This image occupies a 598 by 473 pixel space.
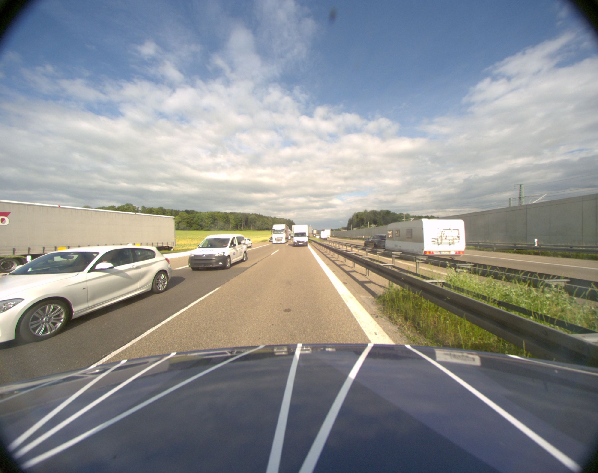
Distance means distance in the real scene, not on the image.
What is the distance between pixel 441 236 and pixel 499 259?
2177mm

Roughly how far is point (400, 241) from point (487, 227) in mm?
6636

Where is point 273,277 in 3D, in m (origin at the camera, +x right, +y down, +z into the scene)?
(-1.12, 1.57, 8.64)

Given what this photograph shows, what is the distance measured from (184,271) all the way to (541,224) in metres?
33.0

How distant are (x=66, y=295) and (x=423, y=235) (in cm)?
1305

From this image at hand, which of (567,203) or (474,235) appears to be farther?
(567,203)

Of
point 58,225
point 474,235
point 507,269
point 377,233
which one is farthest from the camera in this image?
point 377,233

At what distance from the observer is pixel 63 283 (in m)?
3.76

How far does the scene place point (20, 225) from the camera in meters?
12.4

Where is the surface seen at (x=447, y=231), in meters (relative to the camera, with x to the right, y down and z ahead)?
(6.47, -0.34, 9.25)

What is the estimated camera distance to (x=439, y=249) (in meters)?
9.82

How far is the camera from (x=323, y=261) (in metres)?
13.2

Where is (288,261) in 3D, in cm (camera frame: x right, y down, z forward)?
(-74, 147, 1345)

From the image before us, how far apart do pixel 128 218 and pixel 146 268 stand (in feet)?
55.2

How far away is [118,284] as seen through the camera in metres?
4.64

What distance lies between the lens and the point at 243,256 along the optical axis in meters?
12.8

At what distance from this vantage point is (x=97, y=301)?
4.16m

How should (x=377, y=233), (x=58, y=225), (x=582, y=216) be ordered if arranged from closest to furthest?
(x=58, y=225) < (x=582, y=216) < (x=377, y=233)

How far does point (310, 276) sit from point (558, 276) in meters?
9.94

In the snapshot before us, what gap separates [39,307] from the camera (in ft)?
10.6

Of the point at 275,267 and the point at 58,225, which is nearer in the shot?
the point at 275,267

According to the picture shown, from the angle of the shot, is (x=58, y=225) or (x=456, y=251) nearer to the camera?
(x=456, y=251)

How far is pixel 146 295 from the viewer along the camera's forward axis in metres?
5.50
